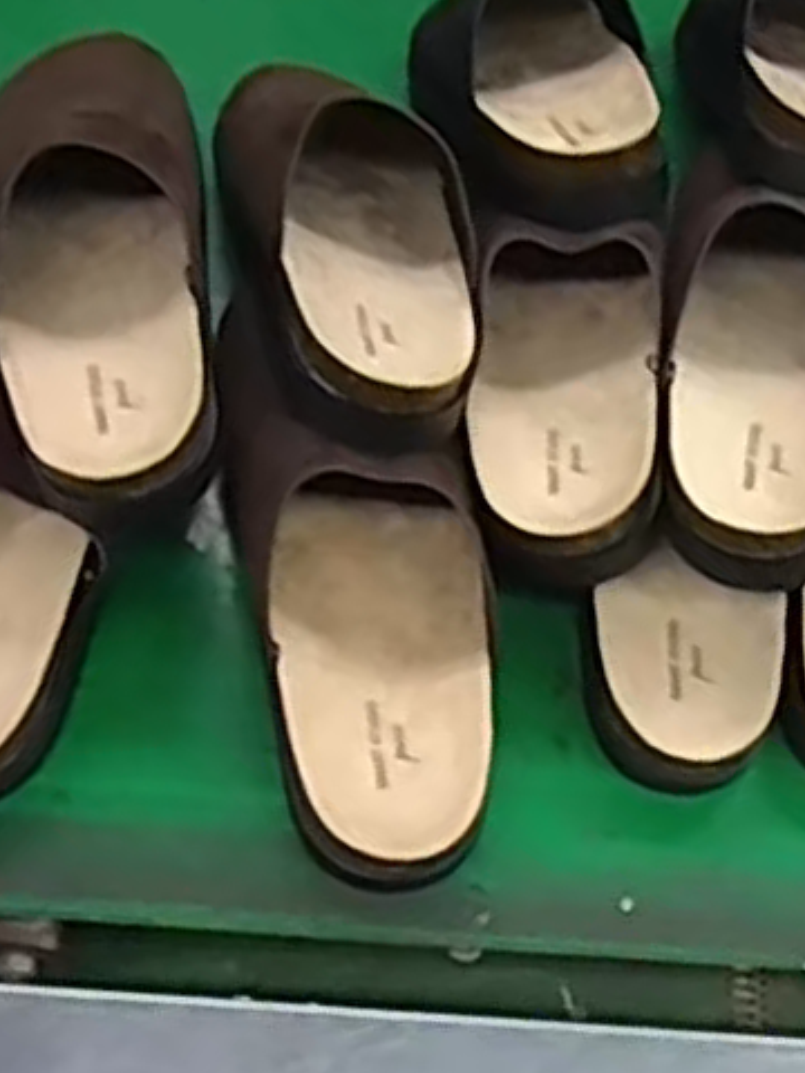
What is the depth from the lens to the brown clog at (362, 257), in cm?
66.4
